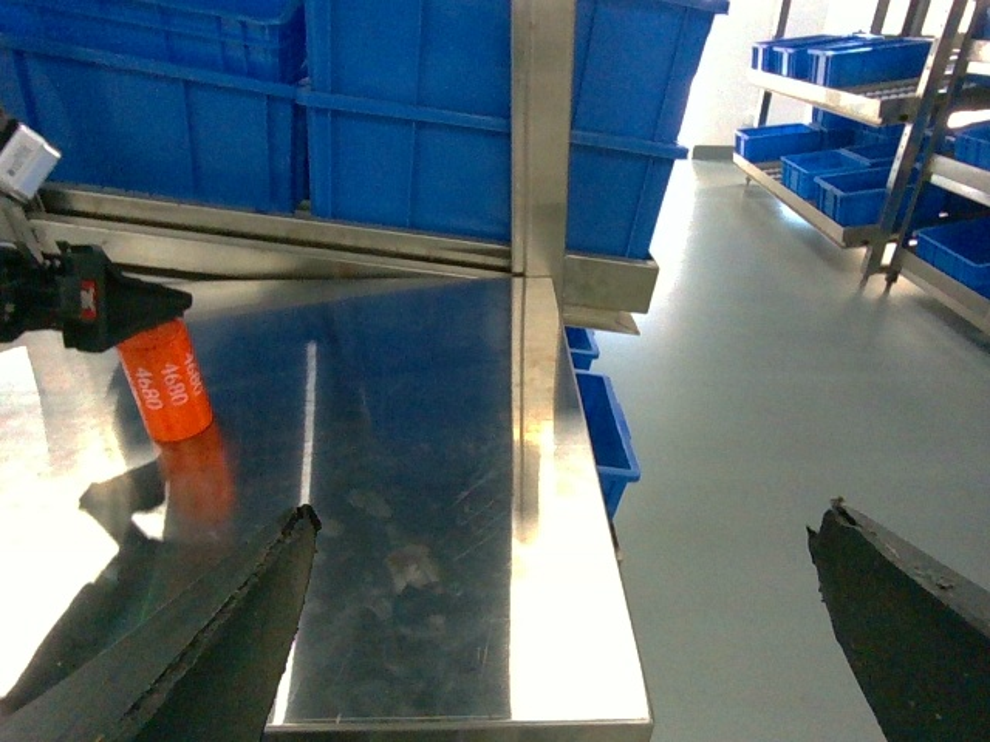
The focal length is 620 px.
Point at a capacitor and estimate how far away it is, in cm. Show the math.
Pixel: (170, 394)
Edges: (148, 330), (189, 438)
Span in pixels = √((189 − 148)² + (438 − 330)²) = 116 px
Real span ≈ 8.9 cm
Distance from the camera = focal length × real span / span in pixels = 620 × 8.9 / 116 = 47.6 cm
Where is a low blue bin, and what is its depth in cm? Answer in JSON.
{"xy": [613, 435], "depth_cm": 121.4}
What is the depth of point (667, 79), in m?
0.725
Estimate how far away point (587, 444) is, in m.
0.474
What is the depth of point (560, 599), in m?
0.347
